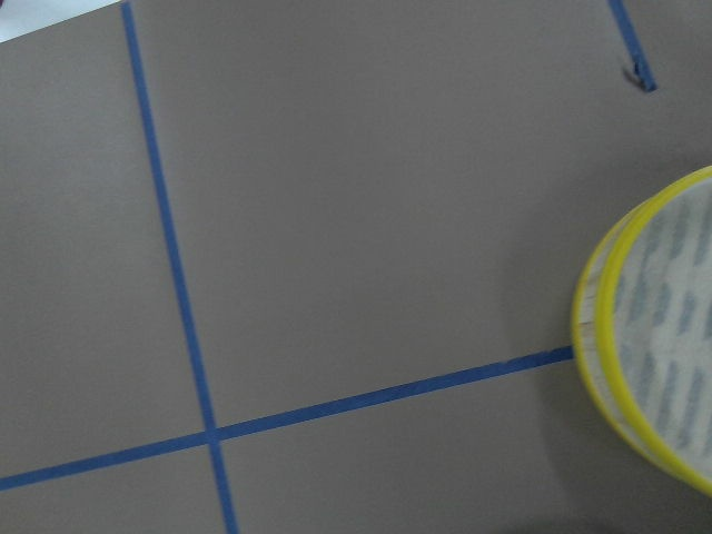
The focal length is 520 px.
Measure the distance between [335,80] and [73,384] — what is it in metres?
0.335

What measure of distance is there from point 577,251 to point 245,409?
28.2cm

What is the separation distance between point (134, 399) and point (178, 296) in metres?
0.091

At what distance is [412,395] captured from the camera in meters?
0.388

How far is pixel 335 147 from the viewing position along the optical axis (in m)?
0.424

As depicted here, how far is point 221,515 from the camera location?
0.398 metres

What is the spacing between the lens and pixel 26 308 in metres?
0.445

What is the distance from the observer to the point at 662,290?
345 mm

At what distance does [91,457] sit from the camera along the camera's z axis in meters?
0.419

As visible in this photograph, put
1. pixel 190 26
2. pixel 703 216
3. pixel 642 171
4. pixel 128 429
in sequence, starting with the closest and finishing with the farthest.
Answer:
1. pixel 703 216
2. pixel 642 171
3. pixel 128 429
4. pixel 190 26

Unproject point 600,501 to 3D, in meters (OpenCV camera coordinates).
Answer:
(0.171, 0.163, 0.361)

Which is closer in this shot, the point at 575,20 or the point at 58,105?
the point at 575,20

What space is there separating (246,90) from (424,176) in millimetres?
172

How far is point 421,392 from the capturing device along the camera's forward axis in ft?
1.272

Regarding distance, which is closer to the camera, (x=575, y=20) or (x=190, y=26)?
(x=575, y=20)

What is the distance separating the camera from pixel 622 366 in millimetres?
341

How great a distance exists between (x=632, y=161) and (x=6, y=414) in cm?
54.6

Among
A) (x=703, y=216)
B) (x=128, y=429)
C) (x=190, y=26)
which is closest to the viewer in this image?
(x=703, y=216)

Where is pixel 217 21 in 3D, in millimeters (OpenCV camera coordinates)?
(-123, -219, 457)

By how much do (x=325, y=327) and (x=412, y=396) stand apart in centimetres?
8.5

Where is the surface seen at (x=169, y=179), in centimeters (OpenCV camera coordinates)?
(-16.0, -7.7, 44.2)

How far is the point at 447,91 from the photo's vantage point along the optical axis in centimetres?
41.6
